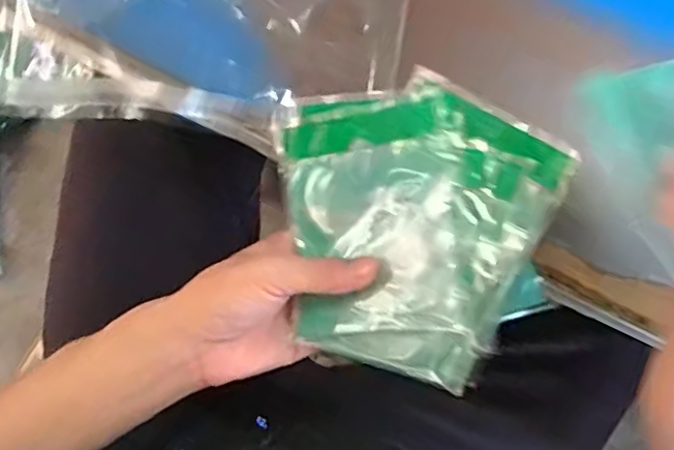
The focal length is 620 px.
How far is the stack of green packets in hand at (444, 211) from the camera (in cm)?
37.0
